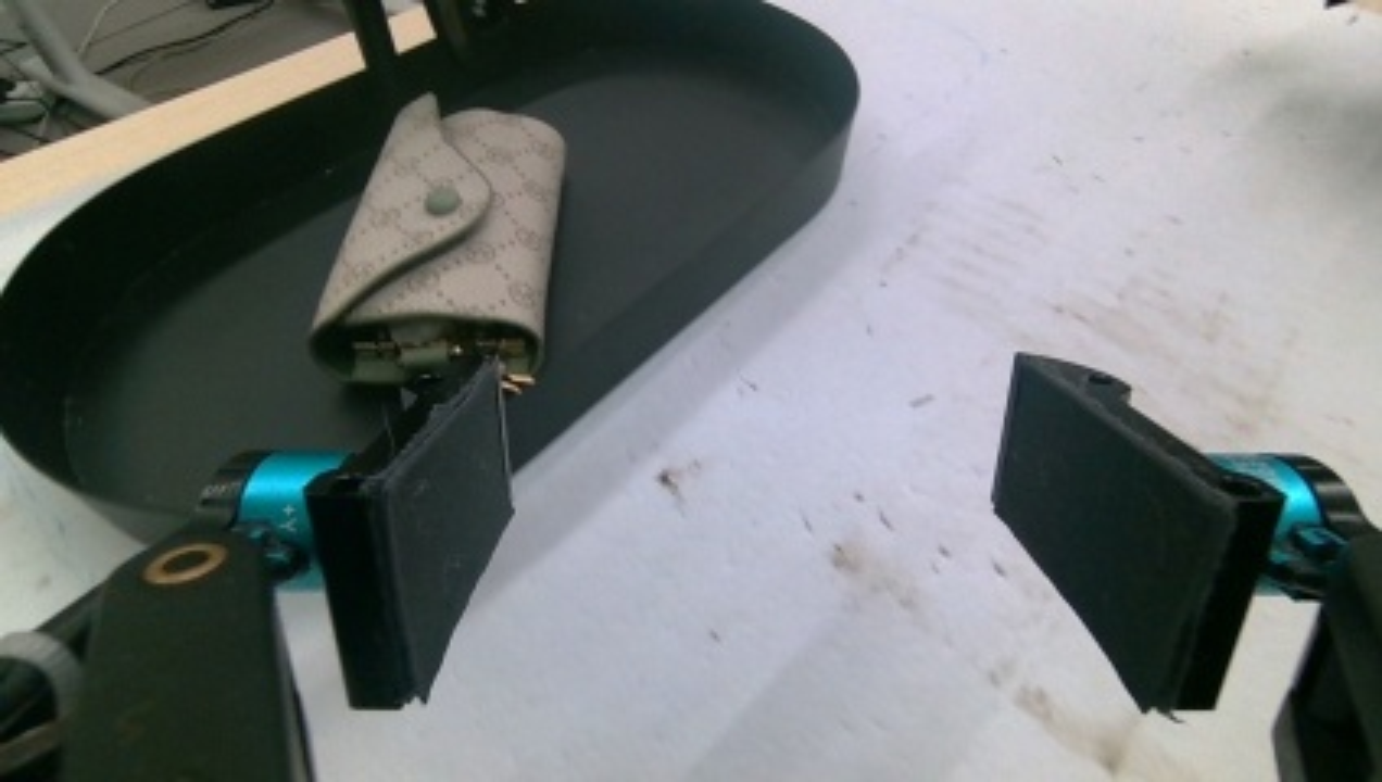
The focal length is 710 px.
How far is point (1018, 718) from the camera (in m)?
0.16
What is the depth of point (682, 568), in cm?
17.6
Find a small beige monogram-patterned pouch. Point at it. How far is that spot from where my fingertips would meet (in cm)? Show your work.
Where the fingertips would meet: pixel (751, 438), depth ≈ 11.4 cm
Small beige monogram-patterned pouch: pixel (435, 298), depth ≈ 19.0 cm
Ahead = object depth − fingertip depth = 19.0 − 11.4 = 7.6 cm
Right of the fingertips ≈ -7.9 cm
Down from the fingertips ≈ -3.3 cm
Distance = √(ahead² + right² + down²) = √(7.6² + (-7.9)² + (-3.3)²) = 11.4 cm
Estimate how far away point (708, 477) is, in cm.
19.3
